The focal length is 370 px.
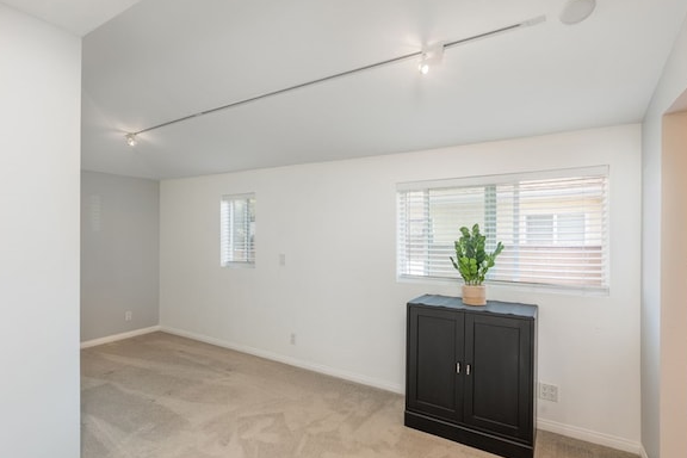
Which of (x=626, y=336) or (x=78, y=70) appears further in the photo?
(x=626, y=336)

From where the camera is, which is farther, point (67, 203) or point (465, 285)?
point (465, 285)

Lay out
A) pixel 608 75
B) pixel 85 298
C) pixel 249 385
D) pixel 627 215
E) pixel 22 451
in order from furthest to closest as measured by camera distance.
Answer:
1. pixel 85 298
2. pixel 249 385
3. pixel 627 215
4. pixel 608 75
5. pixel 22 451

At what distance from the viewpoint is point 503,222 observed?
9.96ft

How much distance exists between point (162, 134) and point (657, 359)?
444 cm

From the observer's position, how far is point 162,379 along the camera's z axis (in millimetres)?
3513

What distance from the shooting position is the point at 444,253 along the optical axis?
3294mm

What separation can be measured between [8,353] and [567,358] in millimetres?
3435

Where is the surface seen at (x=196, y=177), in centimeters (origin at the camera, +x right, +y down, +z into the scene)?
(-204, -72, 502)

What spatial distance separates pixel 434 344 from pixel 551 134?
179 cm

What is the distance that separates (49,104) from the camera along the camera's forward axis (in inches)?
75.7

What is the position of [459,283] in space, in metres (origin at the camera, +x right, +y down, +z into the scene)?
(0.99, 0.47, 3.15)

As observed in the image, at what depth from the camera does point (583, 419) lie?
2.63m

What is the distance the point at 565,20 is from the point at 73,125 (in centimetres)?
265

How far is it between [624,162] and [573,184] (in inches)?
12.8

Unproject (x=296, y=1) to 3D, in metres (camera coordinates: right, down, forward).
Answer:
(-0.25, -1.22, 1.98)

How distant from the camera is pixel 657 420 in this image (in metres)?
2.05

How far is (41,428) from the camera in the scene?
186cm

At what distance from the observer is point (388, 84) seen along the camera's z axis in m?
2.55

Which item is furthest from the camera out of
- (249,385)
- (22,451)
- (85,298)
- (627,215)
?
(85,298)

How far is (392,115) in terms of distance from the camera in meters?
2.86

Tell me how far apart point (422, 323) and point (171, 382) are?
8.21 feet
